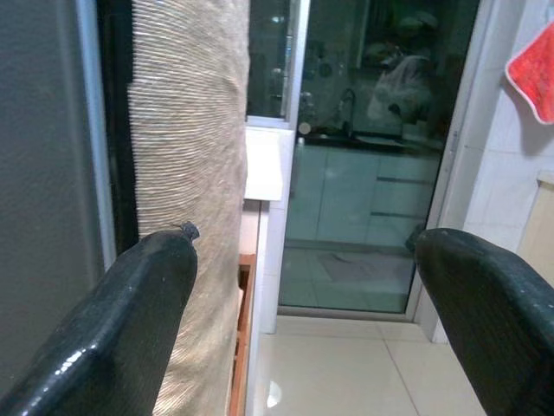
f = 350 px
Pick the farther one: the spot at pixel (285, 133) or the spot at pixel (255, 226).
spot at pixel (285, 133)

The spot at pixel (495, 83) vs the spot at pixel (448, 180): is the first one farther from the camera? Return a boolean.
false

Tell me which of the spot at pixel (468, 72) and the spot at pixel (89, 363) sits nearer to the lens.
spot at pixel (89, 363)

